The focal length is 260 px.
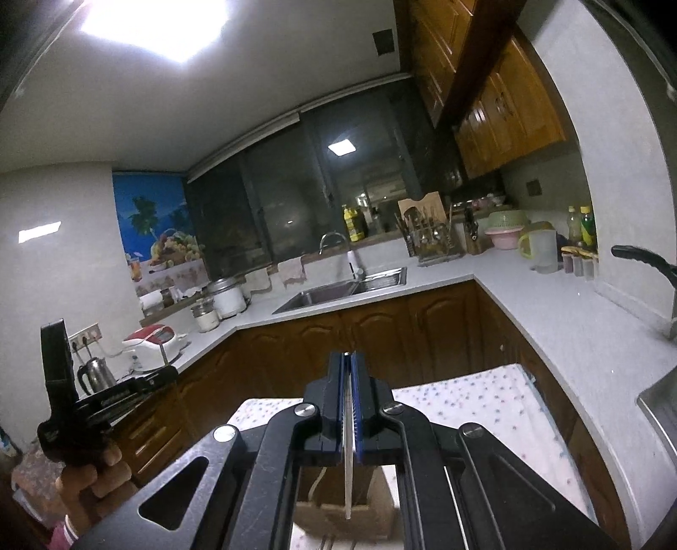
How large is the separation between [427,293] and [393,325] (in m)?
0.238

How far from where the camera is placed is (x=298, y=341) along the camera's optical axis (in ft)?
4.800

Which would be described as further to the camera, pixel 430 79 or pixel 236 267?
pixel 236 267

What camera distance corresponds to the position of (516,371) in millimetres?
481

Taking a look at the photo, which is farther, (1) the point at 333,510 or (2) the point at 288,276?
(2) the point at 288,276

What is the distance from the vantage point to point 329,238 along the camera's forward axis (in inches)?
70.03

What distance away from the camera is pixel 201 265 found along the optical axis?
7.233 ft

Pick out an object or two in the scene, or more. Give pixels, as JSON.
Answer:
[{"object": "thin metal utensil", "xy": [348, 464]}, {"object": "wooden holder", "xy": [374, 520]}]

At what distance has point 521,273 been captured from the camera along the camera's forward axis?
900 mm

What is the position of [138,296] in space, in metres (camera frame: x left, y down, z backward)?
(1.408, 0.042, -1.371)

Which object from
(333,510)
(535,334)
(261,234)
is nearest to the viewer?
(333,510)

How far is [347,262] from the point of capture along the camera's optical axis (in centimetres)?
182.7

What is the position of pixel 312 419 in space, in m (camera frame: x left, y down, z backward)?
(0.010, 0.041, -0.076)

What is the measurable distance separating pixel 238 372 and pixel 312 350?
0.507 m

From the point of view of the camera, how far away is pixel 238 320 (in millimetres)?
1680

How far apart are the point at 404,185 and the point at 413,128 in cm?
46.2

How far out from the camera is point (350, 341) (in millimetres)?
1385

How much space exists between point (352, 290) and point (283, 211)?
98.9 centimetres
